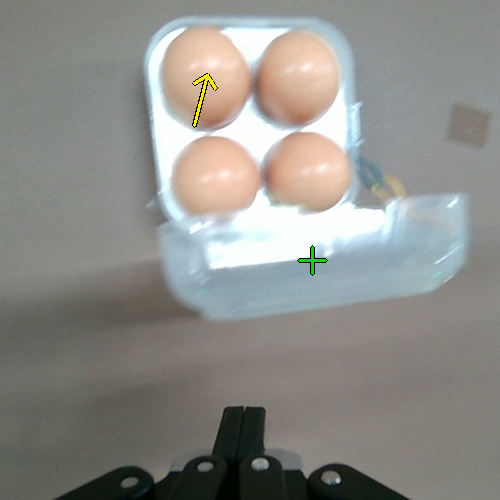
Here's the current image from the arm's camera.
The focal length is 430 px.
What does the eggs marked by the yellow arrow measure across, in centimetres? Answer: 4.0
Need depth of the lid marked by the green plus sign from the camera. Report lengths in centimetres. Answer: 19.7
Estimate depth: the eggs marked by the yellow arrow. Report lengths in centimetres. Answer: 18.6
